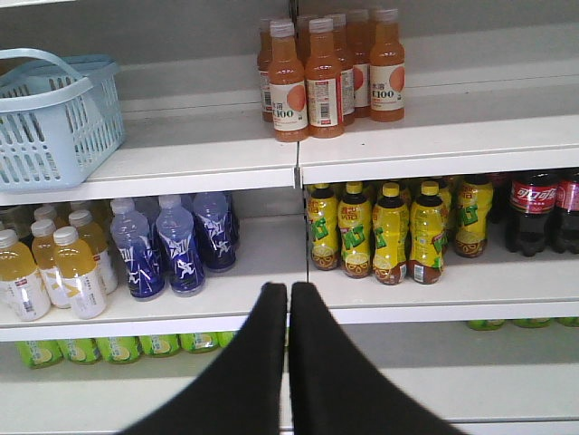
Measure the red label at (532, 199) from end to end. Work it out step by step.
Physical size ≈ 5.7 cm
Endpoints: (531, 213), (534, 185)
Size in the image = √((534 - 531)² + (213 - 185)²) = 28 px
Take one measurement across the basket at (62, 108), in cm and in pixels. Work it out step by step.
Physical size ≈ 19.4 cm
Endpoints: (62, 59), (62, 188)
Size in the image = 188 - 59 = 129 px
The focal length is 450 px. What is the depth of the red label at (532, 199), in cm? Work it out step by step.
Depth = focal length × physical size / size in the image = 450 × 5.7 / 28 = 91.6 cm
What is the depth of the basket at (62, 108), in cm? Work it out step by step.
Depth = focal length × physical size / size in the image = 450 × 19.4 / 129 = 67.7 cm
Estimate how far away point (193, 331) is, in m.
0.874
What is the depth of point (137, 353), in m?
1.108
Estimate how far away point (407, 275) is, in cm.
89.5
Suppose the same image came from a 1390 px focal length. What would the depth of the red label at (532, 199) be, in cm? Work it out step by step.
Depth = focal length × physical size / size in the image = 1390 × 5.7 / 28 = 283.0 cm
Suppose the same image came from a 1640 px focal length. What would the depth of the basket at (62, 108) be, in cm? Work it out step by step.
Depth = focal length × physical size / size in the image = 1640 × 19.4 / 129 = 246.6 cm
